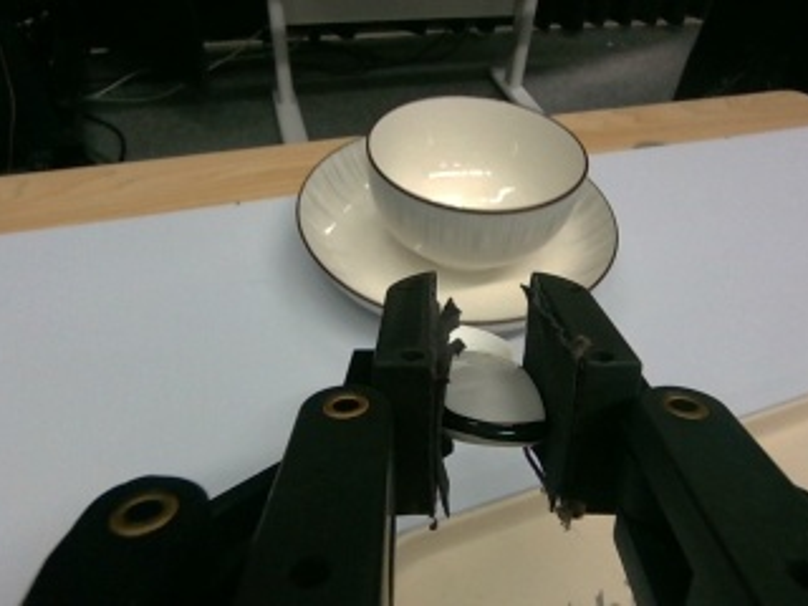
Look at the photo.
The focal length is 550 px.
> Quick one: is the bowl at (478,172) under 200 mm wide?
Yes.
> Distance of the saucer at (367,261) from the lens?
311 mm.
